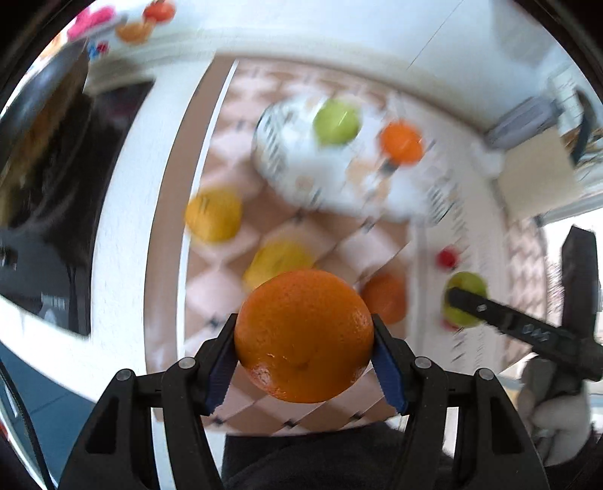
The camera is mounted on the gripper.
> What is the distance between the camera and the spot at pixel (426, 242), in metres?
0.283 m
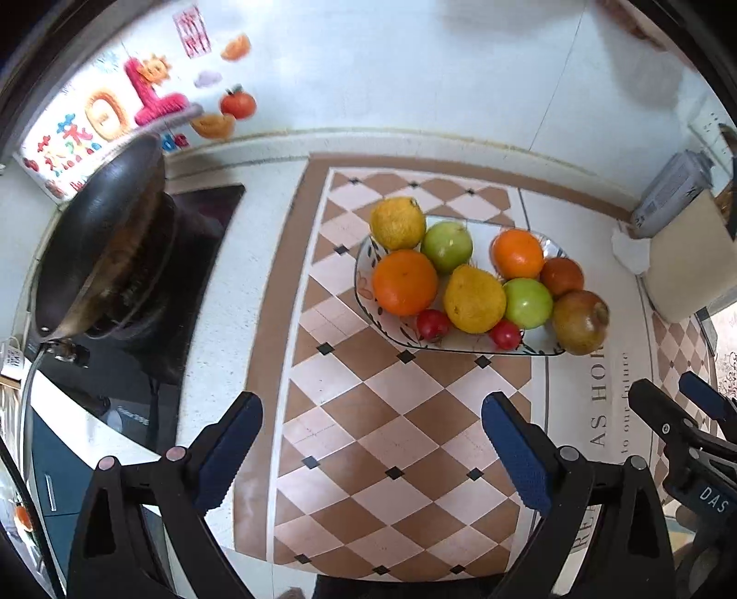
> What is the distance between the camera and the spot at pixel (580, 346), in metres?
0.214 m
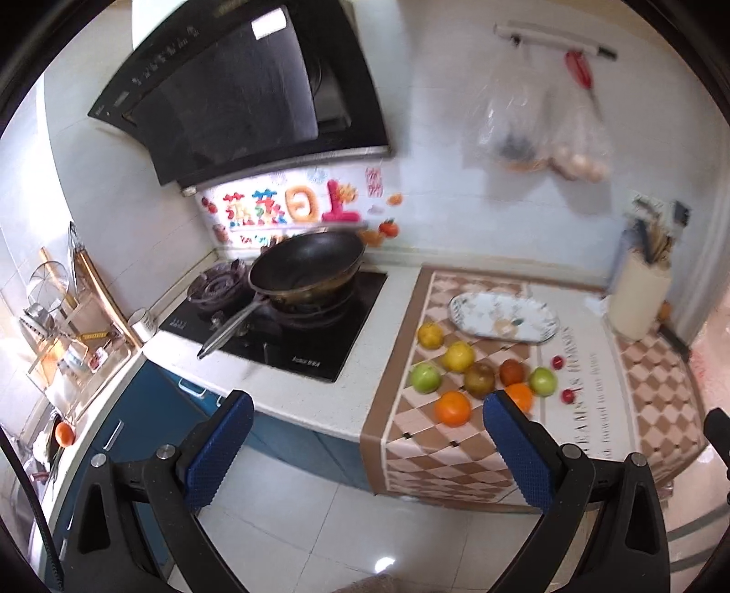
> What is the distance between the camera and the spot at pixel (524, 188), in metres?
0.595 m
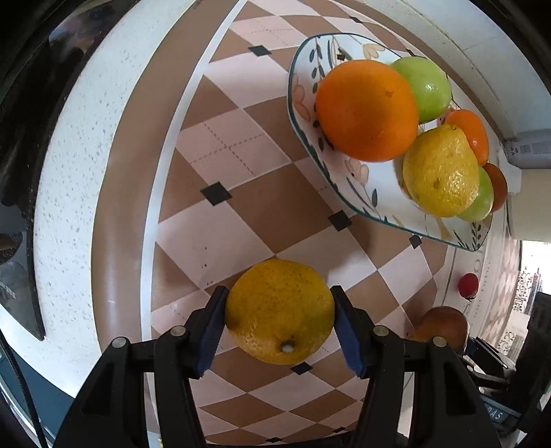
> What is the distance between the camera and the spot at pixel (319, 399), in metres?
0.153 m
